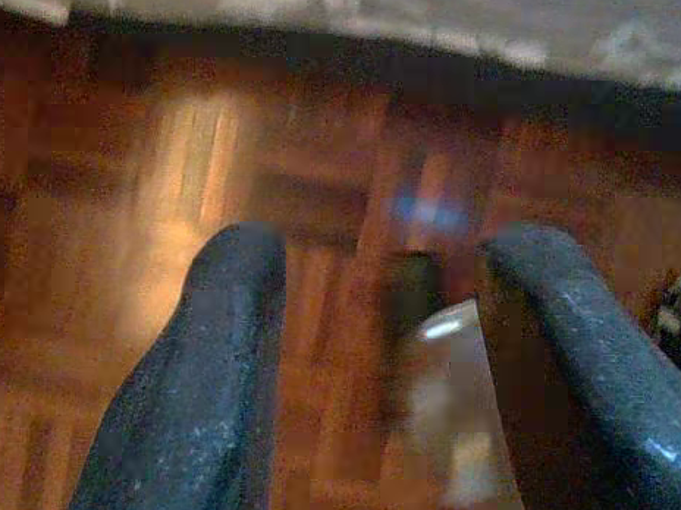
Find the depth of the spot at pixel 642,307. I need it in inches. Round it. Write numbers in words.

Twenty-seven inches

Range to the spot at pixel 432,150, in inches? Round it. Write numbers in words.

Twenty-five inches

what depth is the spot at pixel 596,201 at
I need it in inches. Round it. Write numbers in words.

Twenty-six inches

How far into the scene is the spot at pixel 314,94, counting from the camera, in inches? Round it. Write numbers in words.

Twenty-five inches

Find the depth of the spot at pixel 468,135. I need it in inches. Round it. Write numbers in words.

Twenty-five inches

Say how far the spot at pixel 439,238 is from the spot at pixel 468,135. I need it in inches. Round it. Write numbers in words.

Five inches

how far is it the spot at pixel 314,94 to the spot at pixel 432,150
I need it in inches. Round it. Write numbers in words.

Six inches

